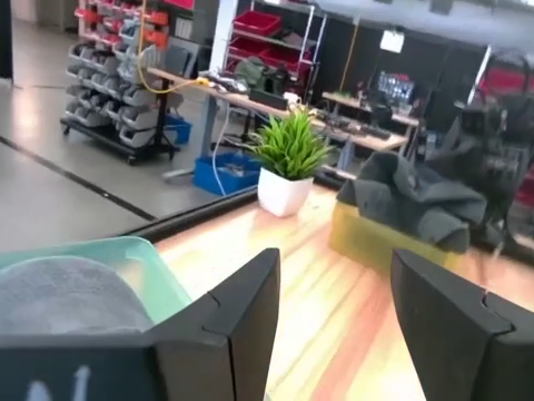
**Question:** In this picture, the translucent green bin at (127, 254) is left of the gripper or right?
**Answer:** left

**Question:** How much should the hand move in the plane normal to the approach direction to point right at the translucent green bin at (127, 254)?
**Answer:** left by 165 mm, then down by 93 mm

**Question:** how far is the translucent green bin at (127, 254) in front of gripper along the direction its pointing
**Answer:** approximately 182 mm

